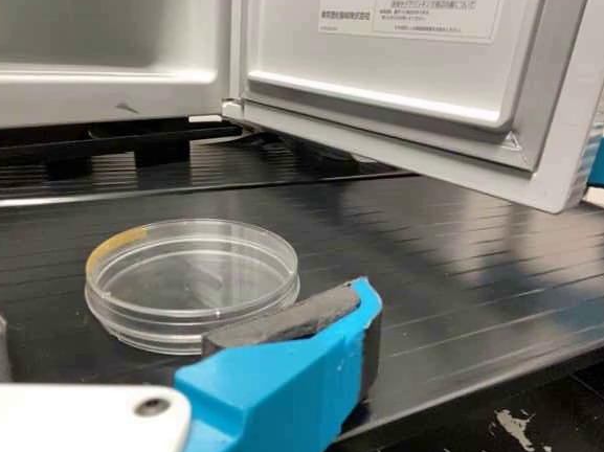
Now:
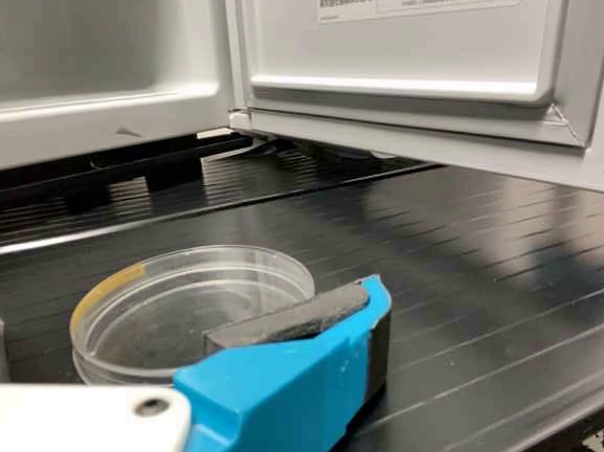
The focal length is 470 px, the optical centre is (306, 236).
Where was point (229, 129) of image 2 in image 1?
[221, 116]
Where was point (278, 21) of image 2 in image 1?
[281, 24]
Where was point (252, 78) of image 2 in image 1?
[250, 73]
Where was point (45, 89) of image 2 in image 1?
[40, 54]
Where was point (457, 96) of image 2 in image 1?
[433, 115]
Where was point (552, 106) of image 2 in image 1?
[510, 133]
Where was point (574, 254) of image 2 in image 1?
[514, 261]
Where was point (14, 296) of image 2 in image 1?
[17, 244]
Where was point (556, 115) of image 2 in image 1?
[512, 142]
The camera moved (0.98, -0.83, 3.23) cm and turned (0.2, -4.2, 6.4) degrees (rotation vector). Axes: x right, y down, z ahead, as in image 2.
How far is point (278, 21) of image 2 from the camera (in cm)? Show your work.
Same point in image 1: (281, 24)
Lens distortion: small
Without the rotation = (281, 24) rotated by (-0.2, 4.2, -6.4) degrees = (292, 29)
Shift in x = 292 − 278 = 14 px
Pixels from centre = 292 − 306 = -14 px
Depth = (focal length × move right − pixels from centre × move ahead) ÷ shift = (470 × 0.98 − (-14) × 3.23) ÷ 14 = (460.6 − (-45.22)) ÷ 14 = 505.82 ÷ 14 = 36.1 cm
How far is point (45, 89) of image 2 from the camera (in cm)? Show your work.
Same point in image 1: (40, 54)
Lens distortion: small
Without the rotation = (40, 54) rotated by (-0.2, 4.2, -6.4) degrees = (67, 91)
Shift in x = 67 − 45 = 22 px
Pixels from centre = 67 − 306 = -239 px
Depth = (focal length × move right − pixels from centre × move ahead) ÷ shift = (470 × 0.98 − (-239) × 3.23) ÷ 22 = (460.6 − (-771.97)) ÷ 22 = 1232.57 ÷ 22 = 56.0 cm
